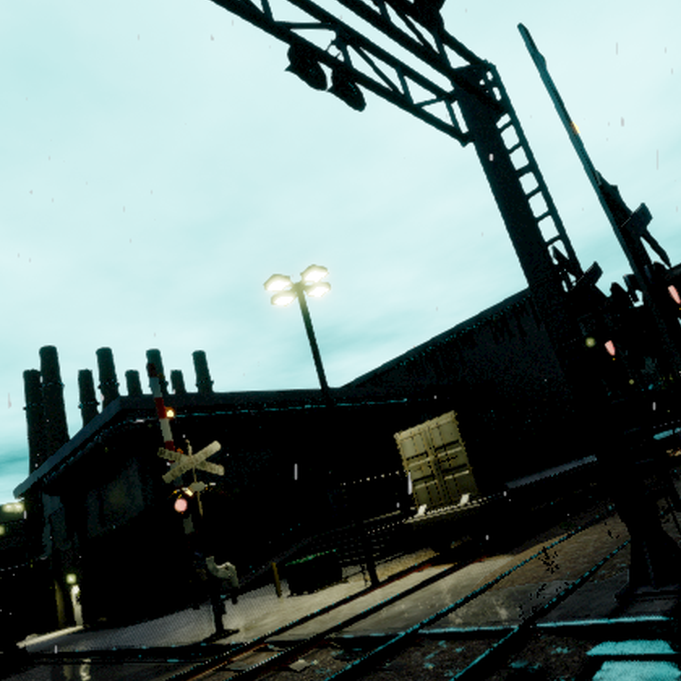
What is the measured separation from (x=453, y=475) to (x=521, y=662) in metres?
9.40

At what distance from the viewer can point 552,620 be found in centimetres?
672

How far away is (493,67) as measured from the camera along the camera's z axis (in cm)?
957

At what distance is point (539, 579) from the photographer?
932cm

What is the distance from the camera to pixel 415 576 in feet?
45.9

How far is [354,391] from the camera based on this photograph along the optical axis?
37.8 m

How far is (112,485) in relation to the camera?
3007 cm

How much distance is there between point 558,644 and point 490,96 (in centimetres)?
815

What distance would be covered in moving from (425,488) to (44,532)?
34667 millimetres

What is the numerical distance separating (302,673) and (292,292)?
12.1m

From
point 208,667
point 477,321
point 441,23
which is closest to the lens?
point 441,23

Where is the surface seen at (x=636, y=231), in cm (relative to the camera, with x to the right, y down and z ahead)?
(352, -128, 604)

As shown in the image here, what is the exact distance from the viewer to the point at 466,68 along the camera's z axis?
27.7 ft

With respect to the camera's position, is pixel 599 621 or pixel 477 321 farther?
pixel 477 321

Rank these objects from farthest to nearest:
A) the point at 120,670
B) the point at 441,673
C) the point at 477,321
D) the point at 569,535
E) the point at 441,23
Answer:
the point at 477,321 > the point at 120,670 > the point at 569,535 > the point at 441,23 > the point at 441,673

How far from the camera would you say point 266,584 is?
24.6m

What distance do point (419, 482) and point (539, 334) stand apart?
29895mm

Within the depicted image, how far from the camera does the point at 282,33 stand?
6.58m

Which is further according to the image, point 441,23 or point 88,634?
point 88,634

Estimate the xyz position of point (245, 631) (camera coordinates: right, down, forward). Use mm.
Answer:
(-2380, 7448, 13034)

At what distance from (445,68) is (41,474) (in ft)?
124

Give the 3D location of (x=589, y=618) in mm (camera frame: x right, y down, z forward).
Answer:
(3199, 3571, 6349)
